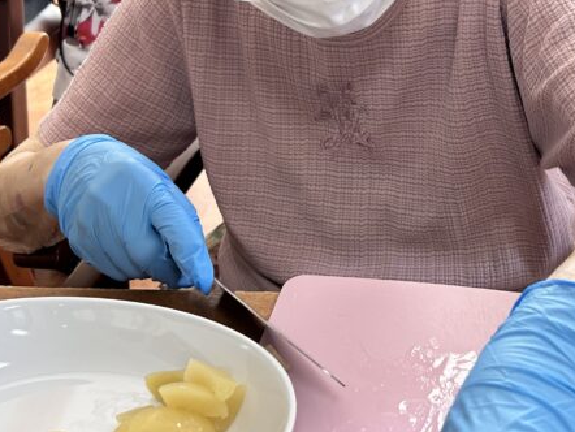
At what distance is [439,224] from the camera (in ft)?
3.37

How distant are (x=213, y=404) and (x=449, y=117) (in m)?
0.43

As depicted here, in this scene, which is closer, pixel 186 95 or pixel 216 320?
pixel 216 320

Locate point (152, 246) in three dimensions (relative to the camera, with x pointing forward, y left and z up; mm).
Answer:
(891, 117, -25)

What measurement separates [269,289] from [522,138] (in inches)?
13.1

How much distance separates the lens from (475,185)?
3.32 ft

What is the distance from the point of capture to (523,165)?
101cm

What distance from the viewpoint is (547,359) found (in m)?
0.59

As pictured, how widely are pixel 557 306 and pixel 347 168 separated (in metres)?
0.44

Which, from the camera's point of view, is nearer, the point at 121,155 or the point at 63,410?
the point at 63,410

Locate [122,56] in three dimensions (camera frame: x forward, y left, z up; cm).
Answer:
(111, 18, 18)

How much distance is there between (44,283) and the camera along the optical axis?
1.18m

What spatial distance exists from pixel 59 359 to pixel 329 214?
343 millimetres

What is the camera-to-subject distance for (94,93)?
1.11m

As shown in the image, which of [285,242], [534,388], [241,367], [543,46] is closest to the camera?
[534,388]

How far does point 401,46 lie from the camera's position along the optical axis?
994 mm

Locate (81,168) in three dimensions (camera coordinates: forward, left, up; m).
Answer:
(0.94, 0.19, 0.05)

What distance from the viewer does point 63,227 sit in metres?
0.94

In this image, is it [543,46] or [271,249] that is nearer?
[543,46]

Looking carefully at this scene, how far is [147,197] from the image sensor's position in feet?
2.93

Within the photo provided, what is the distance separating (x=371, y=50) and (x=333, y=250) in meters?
0.22

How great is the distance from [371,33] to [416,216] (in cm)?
20

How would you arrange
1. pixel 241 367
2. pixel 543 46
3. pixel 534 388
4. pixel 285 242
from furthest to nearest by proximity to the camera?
pixel 285 242 → pixel 543 46 → pixel 241 367 → pixel 534 388
